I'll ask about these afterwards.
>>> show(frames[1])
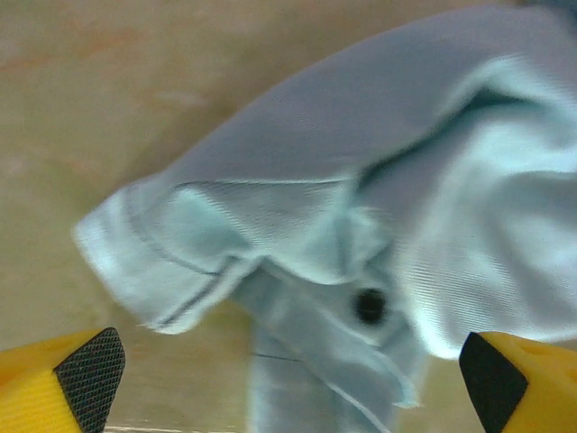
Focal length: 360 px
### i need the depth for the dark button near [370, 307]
7.8 inches

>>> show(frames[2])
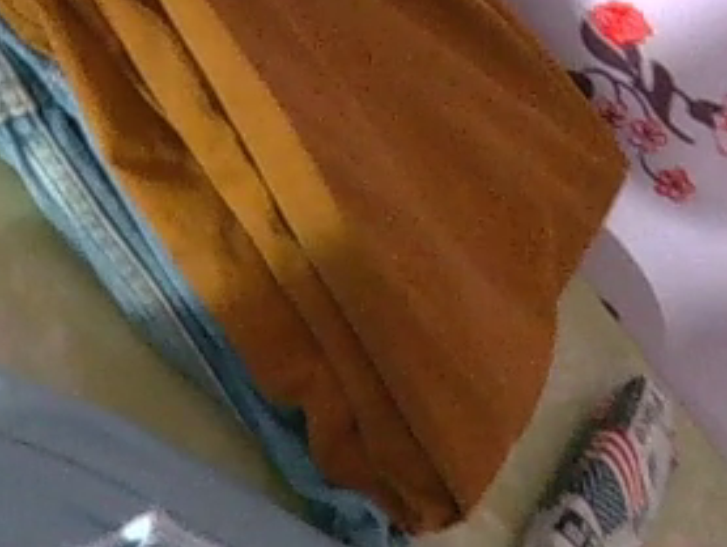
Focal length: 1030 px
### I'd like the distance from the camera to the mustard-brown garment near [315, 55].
16.5 inches

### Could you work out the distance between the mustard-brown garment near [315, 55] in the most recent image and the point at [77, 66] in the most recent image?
3.9 inches

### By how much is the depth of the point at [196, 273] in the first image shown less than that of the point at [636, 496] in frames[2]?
15.5 inches

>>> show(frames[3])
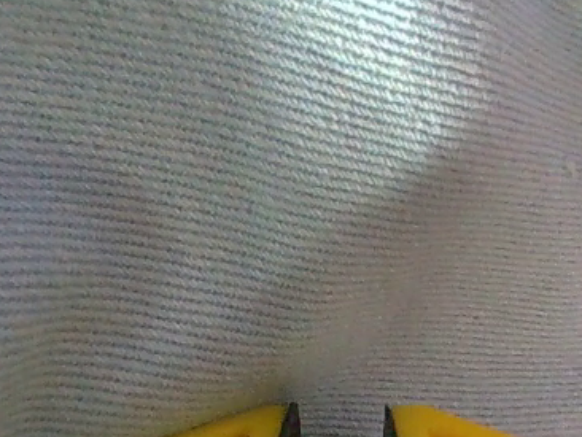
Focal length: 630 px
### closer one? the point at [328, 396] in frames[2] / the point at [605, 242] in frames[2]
The point at [328, 396] in frames[2]

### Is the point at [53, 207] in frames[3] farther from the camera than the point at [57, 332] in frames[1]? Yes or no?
No

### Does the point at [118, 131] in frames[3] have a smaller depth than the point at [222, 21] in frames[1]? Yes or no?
Yes

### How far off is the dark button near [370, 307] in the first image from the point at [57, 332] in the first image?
6.1 inches

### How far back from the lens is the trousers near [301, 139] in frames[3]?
3.0 inches

